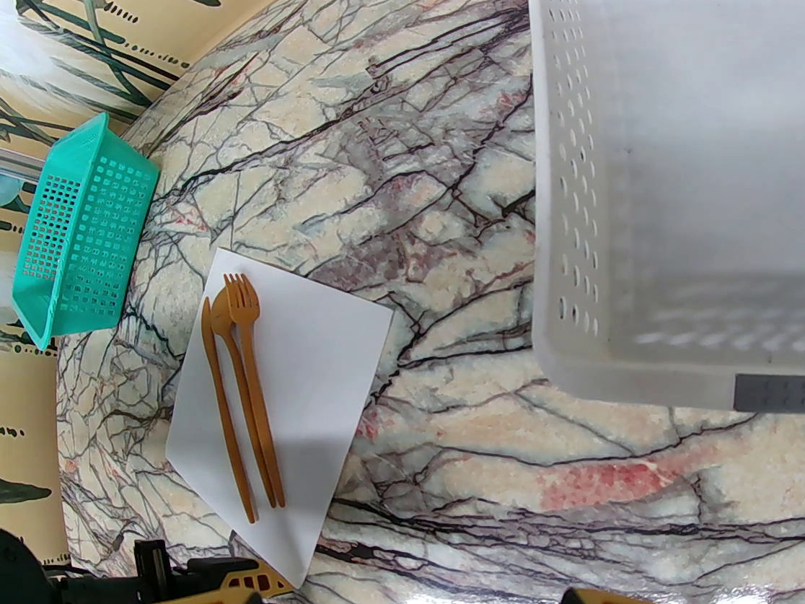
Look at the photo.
Question: Which word, left or right, makes 'the fork @ (240, 302) is not to the ___ of the gripper' true from the camera's view?
Answer: Right.

Question: Shifting the gripper to the camera's left: is that moving closer to the fork @ (240, 302)?
Answer: Yes.

